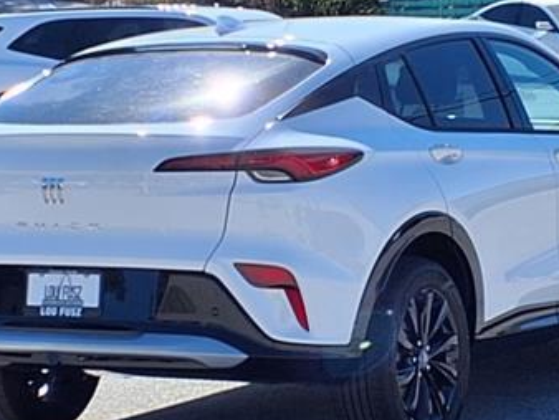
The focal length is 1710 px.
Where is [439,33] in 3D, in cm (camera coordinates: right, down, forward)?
(69, -77, 743)

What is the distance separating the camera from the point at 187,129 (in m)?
6.39

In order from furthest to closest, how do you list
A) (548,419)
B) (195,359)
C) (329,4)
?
(329,4), (548,419), (195,359)

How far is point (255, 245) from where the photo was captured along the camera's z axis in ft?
20.2

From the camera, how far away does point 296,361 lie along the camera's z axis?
20.3 feet

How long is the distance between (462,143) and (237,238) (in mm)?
1340

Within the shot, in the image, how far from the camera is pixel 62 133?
21.4ft

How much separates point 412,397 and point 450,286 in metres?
0.48

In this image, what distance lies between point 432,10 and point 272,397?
91.6ft

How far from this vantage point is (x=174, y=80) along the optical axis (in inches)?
271

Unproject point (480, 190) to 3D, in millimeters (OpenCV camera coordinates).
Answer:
(830, -79, 7053)

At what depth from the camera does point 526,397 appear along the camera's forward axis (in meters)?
7.82

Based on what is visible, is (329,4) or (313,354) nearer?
(313,354)

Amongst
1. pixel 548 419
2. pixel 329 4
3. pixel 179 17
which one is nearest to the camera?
pixel 548 419

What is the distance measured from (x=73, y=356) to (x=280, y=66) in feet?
4.70

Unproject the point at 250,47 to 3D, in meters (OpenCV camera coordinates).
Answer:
(-0.12, -0.67, 7.04)

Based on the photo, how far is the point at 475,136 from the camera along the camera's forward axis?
23.6 ft

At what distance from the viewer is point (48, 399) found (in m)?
7.61

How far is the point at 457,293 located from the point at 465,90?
1030 mm

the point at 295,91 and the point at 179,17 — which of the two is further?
the point at 179,17

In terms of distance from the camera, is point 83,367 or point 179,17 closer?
point 83,367

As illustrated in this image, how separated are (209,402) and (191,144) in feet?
6.87

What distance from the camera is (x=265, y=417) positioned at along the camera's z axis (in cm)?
765
